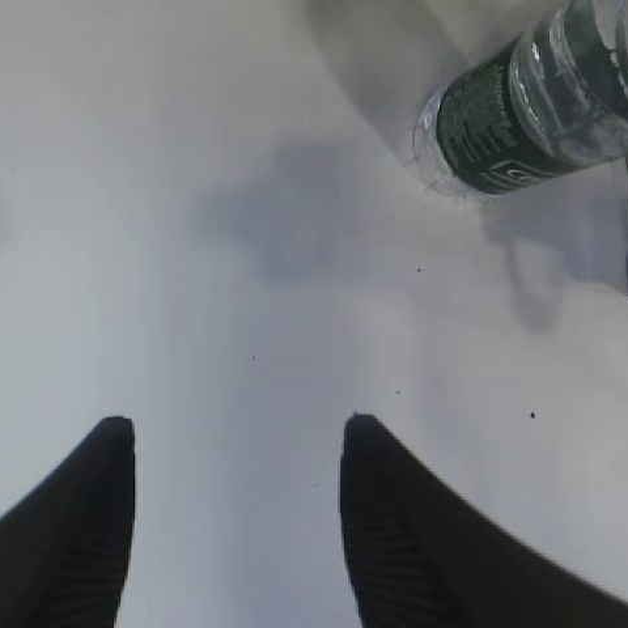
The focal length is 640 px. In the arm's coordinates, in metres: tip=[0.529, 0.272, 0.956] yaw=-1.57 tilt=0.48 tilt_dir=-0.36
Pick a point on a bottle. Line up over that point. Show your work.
Bottle: at (555, 107)
Where the gripper would land: (163, 389)
Offset right in the image ≈ 0.126 m
Offset up in the image ≈ 0.105 m
Image right, in the arm's axes = (cos(yaw), sin(yaw)) = (cos(-1.57), sin(-1.57)) = (0.001, -1.000)
Image up, in the arm's axes = (-sin(yaw), cos(yaw)) = (1.000, 0.001)
Move = offset right * image right + offset up * image up = 0.126 * (0.001, -1.000) + 0.105 * (1.000, 0.001) = (0.105, -0.126) m
Target = tip + move = (0.529, 0.272) + (0.105, -0.126) = (0.634, 0.146) m
Length of the move = sqrt(0.105^2 + (-0.126)^2) = 0.164 m
Lined up before the move (within 0.02 m)? 0.164 >= 0.02, so no
